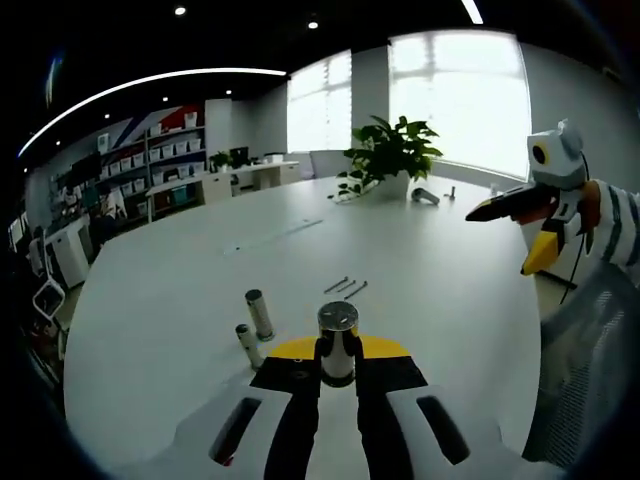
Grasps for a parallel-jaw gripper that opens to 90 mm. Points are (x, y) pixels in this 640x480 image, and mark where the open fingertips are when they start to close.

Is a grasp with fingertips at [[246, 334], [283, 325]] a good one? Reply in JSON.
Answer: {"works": false, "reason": "slips"}

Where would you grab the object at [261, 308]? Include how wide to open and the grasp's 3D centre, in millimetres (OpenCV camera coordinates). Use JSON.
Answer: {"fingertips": [[243, 319], [276, 310]], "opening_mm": 41, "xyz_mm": [-84, 81, 219]}

